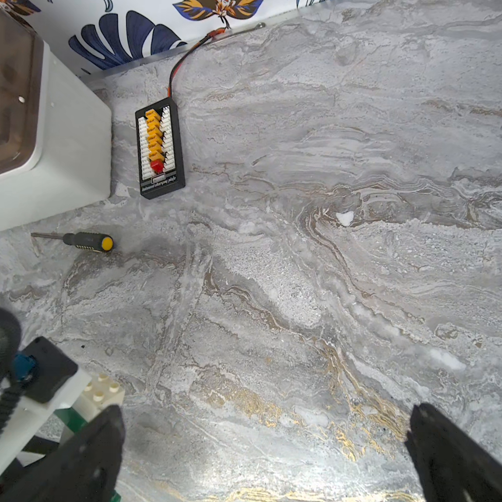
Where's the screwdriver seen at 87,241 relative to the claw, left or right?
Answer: left
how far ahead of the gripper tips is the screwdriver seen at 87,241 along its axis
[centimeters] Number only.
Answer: 33.5
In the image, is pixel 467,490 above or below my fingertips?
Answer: below
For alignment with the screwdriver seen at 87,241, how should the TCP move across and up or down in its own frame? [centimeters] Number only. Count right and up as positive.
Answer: (-27.7, -9.1)
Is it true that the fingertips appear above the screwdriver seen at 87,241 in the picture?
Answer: no
